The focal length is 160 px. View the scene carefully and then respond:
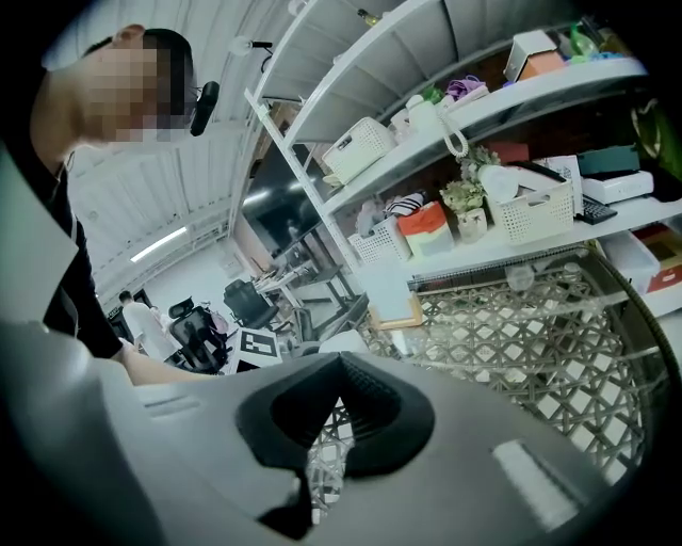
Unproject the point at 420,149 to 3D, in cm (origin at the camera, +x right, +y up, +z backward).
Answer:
(25.0, 38.5, -39.8)

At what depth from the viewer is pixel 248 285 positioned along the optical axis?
2.39 meters

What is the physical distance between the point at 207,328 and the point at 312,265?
164.9 centimetres

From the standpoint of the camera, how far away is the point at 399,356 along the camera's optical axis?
268mm

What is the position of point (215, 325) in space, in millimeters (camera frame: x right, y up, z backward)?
(-2248, -952, -2400)

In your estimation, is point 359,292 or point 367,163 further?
point 359,292

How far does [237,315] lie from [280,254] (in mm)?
1265

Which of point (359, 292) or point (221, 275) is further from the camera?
point (221, 275)

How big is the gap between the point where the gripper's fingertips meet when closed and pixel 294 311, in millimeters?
1760

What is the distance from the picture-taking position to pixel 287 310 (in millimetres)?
2869

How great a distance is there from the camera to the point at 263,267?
12.616ft

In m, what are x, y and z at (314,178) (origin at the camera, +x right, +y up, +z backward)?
(-0.152, 0.564, -0.872)

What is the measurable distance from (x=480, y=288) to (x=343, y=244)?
0.65m

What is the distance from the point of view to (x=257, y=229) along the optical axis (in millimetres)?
1663

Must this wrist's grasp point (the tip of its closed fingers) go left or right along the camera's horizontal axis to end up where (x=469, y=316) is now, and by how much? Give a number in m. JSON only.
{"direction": "right", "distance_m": 0.243}

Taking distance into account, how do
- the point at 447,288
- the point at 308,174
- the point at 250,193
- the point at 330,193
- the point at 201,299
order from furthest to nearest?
1. the point at 201,299
2. the point at 250,193
3. the point at 308,174
4. the point at 330,193
5. the point at 447,288

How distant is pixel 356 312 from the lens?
1.571 ft

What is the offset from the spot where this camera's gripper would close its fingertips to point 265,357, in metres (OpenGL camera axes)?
(-0.090, -0.057, -0.077)

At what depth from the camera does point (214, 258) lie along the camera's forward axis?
3.74 metres

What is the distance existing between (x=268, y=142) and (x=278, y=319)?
2.64m

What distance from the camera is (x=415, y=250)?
0.63 metres

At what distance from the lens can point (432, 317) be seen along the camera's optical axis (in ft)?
0.98

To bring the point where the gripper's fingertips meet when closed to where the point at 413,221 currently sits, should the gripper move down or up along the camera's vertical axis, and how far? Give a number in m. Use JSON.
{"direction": "up", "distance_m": 0.242}

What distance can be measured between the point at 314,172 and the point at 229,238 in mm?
4442

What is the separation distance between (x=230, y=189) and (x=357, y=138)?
3.63 m

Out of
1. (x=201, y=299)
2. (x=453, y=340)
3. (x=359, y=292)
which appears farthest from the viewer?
(x=201, y=299)

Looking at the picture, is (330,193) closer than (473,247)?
No
